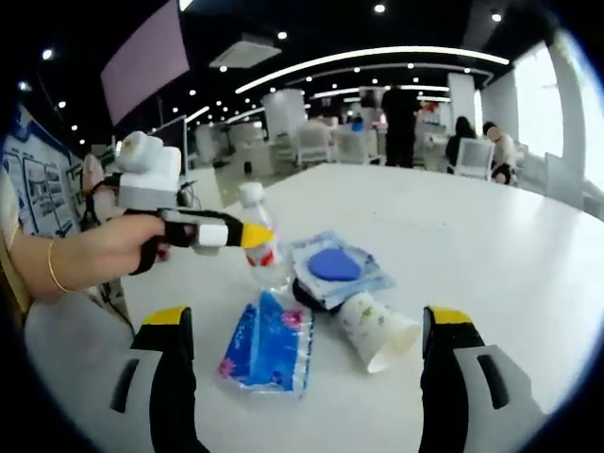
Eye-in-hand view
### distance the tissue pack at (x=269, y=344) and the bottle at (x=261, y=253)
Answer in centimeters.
12.1 centimeters

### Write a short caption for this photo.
Handheld gripper view of small items on a white office table.

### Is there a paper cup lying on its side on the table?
Yes, a patterned paper cup is lying on its side on the table.

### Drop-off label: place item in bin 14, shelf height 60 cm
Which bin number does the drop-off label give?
Bin 14

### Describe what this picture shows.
A white table in a busy office holds a plastic bottle, a tipped paper cup and a couple of blue packets, with gripper jaws in the foreground and a hand holding another gripper on the left.

